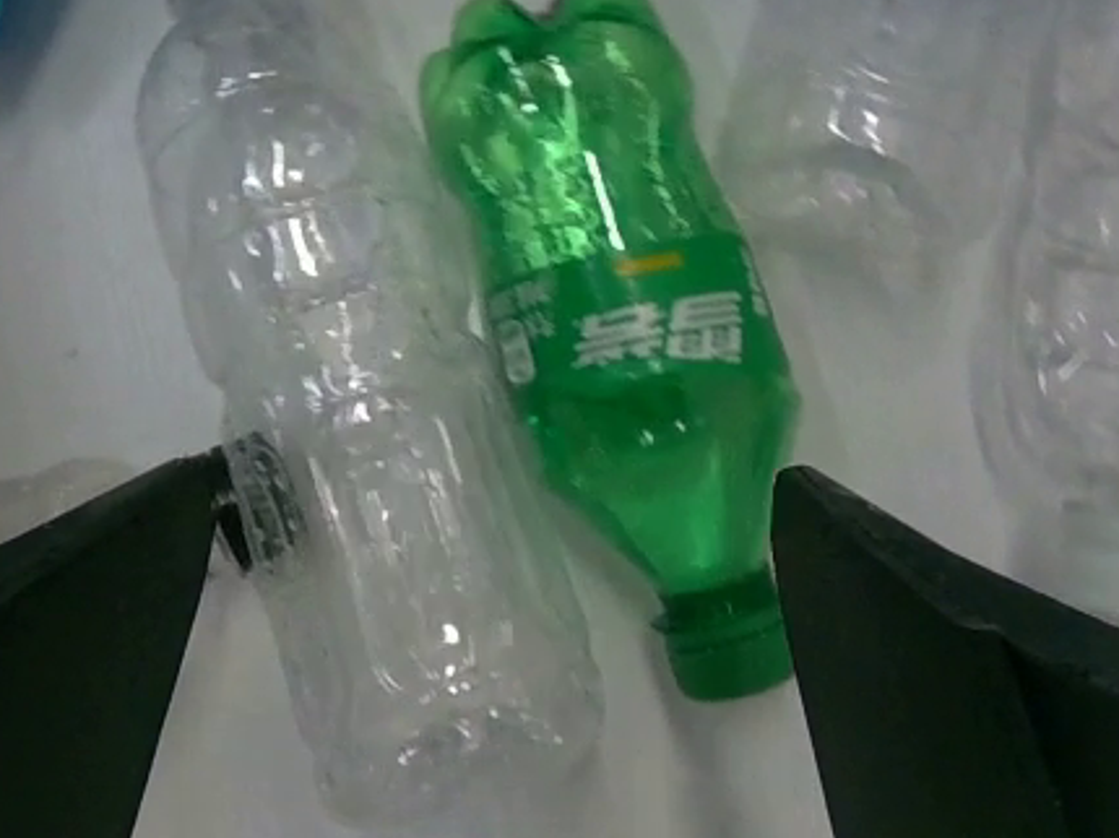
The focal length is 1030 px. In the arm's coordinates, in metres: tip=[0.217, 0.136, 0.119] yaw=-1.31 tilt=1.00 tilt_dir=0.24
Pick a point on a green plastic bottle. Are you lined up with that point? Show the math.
Green plastic bottle: at (620, 326)
Where the gripper would land if lowered vertically: (491, 488)
Gap right in the image: about 0.026 m
Gap up in the image: about 0.032 m
Image right, in the arm's axes = (cos(yaw), sin(yaw)) = (cos(-1.31), sin(-1.31)) = (0.258, -0.966)
Image up, in the arm's axes = (-sin(yaw), cos(yaw)) = (0.966, 0.258)
Move = gap right * image right + gap up * image up = 0.026 * (0.258, -0.966) + 0.032 * (0.966, 0.258) = (0.038, -0.017) m
New position = tip + move = (0.217, 0.136) + (0.038, -0.017) = (0.255, 0.119) m
Length of the move = sqrt(0.038^2 + (-0.017)^2) = 0.042 m
Lined up (within 0.02 m)? 0.042 >= 0.02, so no
